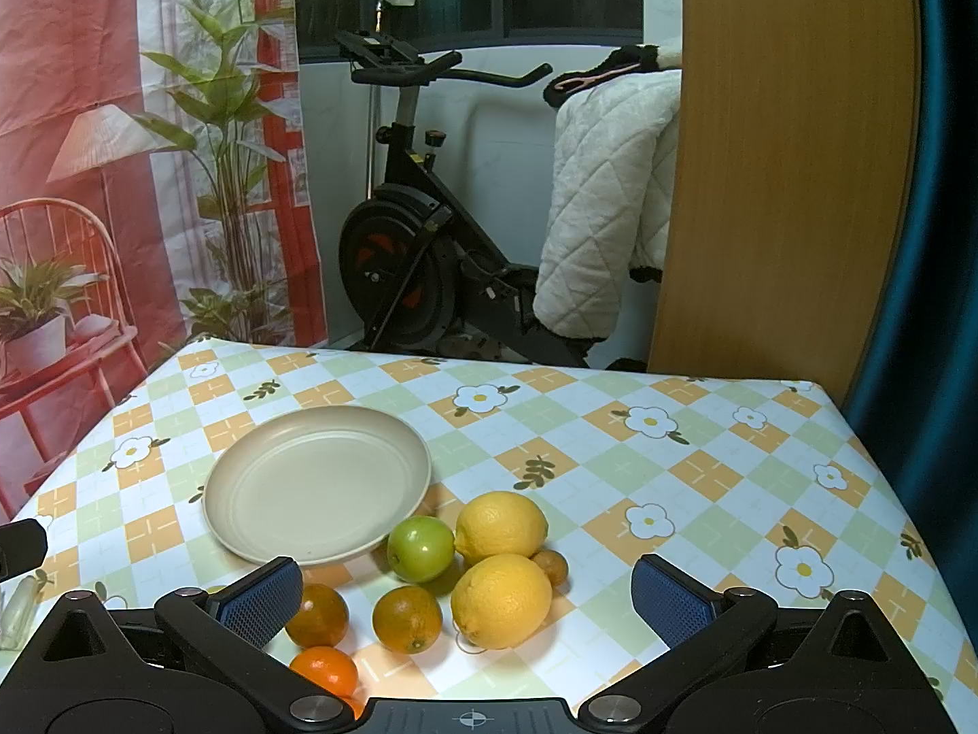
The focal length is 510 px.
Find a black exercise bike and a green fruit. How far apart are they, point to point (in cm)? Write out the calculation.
Black exercise bike: at (420, 271), depth ~ 132.9 cm
Green fruit: at (420, 543), depth ~ 33.4 cm
Gap across the image ~ 54.3 cm
Depth gap = 132.9 - 33.4 = 99.5 cm
Total distance = sqrt(gap across the image**2 + depth gap**2) = sqrt(54.3**2 + 99.5**2) = 113.4 cm
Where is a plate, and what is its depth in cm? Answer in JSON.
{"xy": [314, 486], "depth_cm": 42.8}
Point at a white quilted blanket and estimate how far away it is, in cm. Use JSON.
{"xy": [616, 139], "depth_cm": 69.2}
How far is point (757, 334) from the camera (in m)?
0.609
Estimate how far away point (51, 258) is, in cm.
66.5
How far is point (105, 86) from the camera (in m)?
0.583
